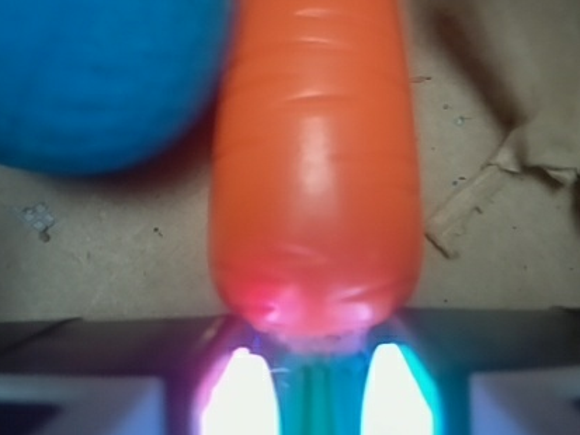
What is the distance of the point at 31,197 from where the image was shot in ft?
0.257

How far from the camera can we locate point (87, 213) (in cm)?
7.9

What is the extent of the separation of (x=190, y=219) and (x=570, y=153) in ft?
0.254

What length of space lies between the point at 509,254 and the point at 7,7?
9.2 cm

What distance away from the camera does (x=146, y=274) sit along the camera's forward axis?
7.9 centimetres

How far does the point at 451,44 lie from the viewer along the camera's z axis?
9.0 cm

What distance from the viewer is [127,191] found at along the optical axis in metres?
0.081

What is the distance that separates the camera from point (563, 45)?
92 mm

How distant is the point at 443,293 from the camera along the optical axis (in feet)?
0.286

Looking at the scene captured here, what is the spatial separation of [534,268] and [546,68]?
4.2 cm

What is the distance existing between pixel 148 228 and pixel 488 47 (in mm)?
72

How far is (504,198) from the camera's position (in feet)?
0.298

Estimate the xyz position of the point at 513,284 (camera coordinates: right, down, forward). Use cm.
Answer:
(4.3, 1.3, 8.9)

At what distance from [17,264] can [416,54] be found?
3.23 inches

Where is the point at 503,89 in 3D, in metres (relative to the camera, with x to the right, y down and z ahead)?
(0.042, -0.025, 0.087)

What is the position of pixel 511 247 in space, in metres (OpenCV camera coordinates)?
(0.044, 0.006, 0.090)

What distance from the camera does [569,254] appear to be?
3.57 inches

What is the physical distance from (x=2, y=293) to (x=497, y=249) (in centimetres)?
8.9
